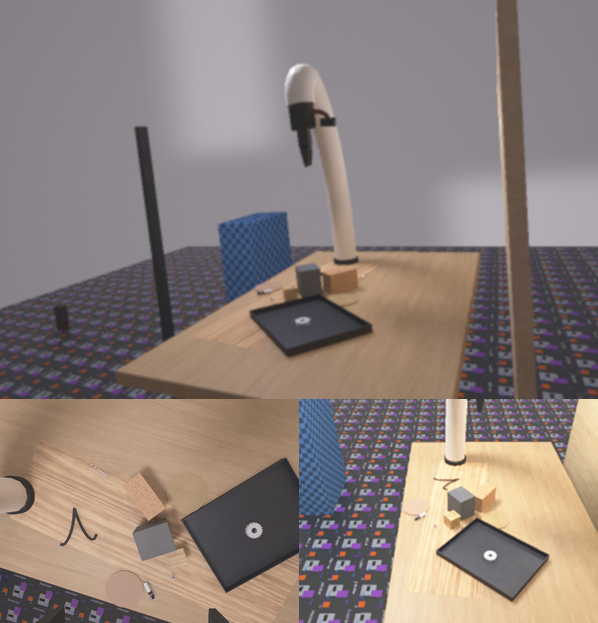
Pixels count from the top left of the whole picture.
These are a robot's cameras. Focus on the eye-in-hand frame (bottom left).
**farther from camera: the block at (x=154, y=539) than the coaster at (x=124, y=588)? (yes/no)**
No.

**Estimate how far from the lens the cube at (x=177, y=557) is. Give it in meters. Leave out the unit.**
0.431

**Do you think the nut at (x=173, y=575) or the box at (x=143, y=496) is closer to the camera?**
box

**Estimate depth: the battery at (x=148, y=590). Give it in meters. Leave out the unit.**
0.470

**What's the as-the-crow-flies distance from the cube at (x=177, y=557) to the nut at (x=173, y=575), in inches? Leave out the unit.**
2.5

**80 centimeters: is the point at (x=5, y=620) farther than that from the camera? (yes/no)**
Yes.

